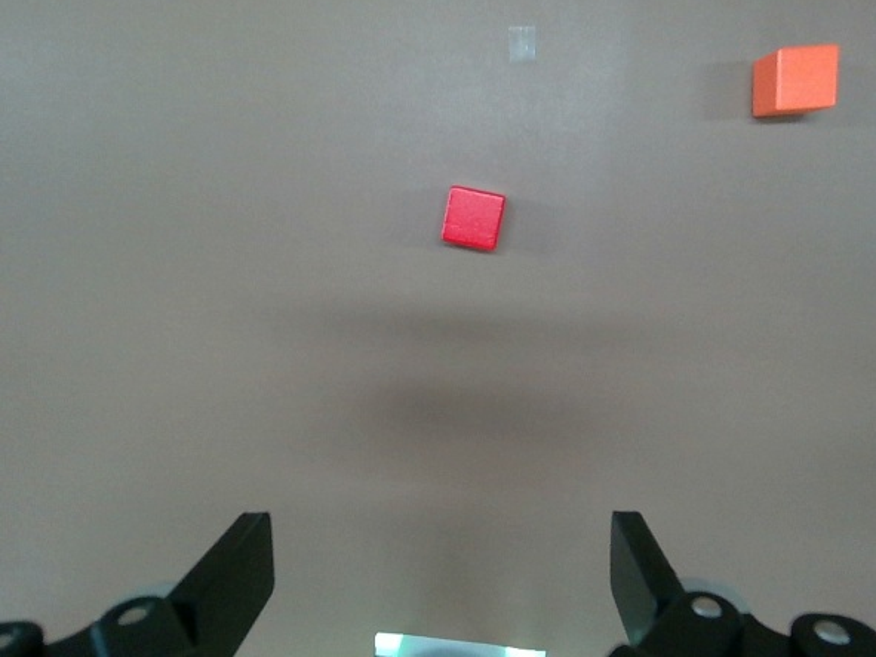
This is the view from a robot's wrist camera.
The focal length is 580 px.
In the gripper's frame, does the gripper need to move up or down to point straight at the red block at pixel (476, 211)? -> up
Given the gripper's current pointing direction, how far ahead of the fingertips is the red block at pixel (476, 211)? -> approximately 0.353 m
